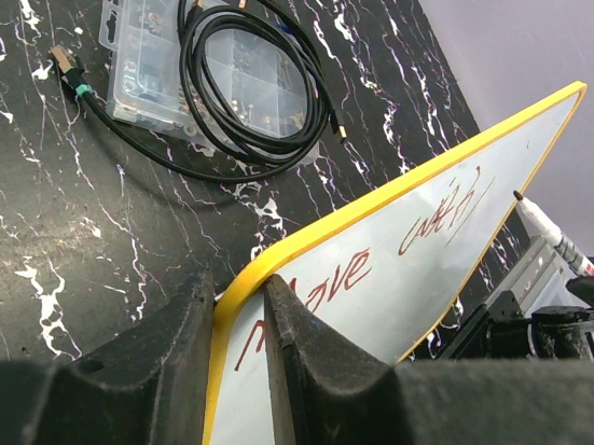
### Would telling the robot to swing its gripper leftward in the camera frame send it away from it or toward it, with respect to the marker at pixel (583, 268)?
away from it

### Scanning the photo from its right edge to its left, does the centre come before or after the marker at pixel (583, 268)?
after

